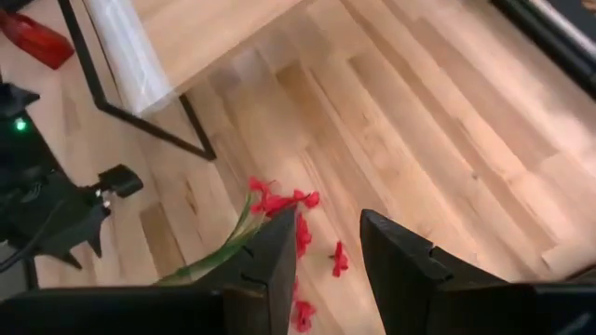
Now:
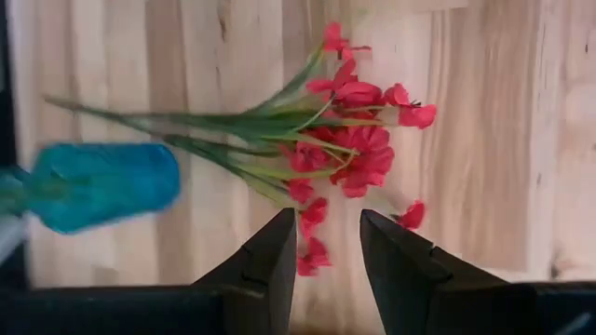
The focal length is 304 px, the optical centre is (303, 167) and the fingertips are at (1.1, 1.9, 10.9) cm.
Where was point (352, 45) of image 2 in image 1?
[267, 182]
